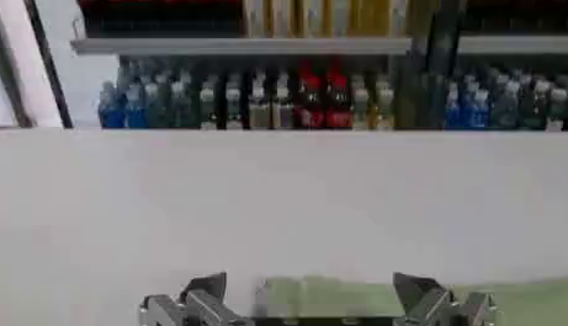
From the viewpoint of this photo, the spot at (8, 177) is 355 mm away.
From the viewpoint of this photo, the spot at (260, 303) is 233 mm away.
From the viewpoint of this photo, the spot at (22, 222) is 302 mm away.
From the viewpoint of this photo, the spot at (356, 43) is 1047 mm away.
From the viewpoint of this photo, the spot at (100, 293) is 241 mm away.
